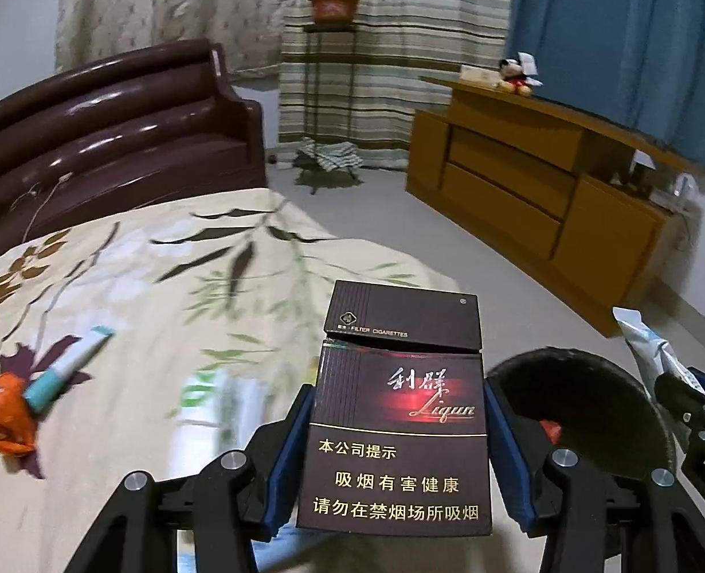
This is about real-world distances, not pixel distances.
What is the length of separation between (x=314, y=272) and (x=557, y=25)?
6.168 feet

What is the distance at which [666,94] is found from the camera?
0.83 m

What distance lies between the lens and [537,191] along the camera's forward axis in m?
1.15

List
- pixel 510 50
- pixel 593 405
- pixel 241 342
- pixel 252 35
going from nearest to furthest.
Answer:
pixel 241 342 < pixel 593 405 < pixel 510 50 < pixel 252 35

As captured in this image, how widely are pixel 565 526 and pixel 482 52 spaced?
2267mm

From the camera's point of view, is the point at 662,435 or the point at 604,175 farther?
the point at 604,175

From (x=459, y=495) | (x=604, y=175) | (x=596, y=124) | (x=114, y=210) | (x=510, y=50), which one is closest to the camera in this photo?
(x=459, y=495)

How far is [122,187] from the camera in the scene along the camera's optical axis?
50.51 inches

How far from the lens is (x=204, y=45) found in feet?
5.49

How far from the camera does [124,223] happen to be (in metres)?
0.40

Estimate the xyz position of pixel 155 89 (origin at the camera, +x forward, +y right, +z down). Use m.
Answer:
(1.606, -1.205, -1.163)

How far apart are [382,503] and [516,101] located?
4.373 feet

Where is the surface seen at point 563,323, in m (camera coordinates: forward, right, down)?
(1.094, 0.750, 0.127)

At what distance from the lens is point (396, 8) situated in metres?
1.59

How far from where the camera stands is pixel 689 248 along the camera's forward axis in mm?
989

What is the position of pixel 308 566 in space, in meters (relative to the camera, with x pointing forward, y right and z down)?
(0.113, -0.023, 0.116)

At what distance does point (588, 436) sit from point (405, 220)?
4.695ft

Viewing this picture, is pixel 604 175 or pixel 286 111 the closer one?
pixel 604 175

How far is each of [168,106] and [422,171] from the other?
1576 mm

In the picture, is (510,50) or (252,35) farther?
(252,35)

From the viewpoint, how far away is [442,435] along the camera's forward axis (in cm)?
9.4

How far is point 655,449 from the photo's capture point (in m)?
0.23

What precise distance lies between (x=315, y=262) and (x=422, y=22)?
206.2 cm
